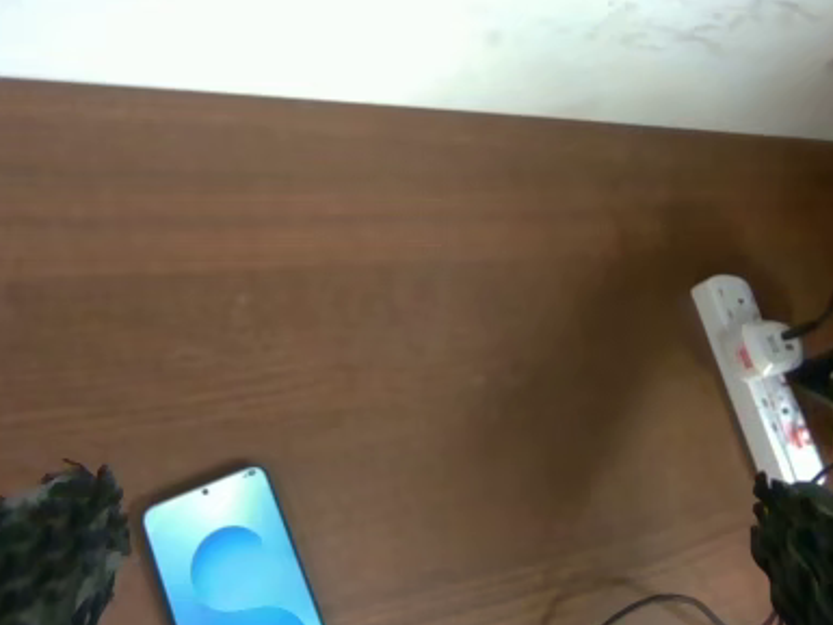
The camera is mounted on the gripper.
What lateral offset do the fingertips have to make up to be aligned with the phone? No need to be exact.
left 12 cm

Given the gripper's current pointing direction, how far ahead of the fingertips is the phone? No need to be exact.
roughly 20 cm

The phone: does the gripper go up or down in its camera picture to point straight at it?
down

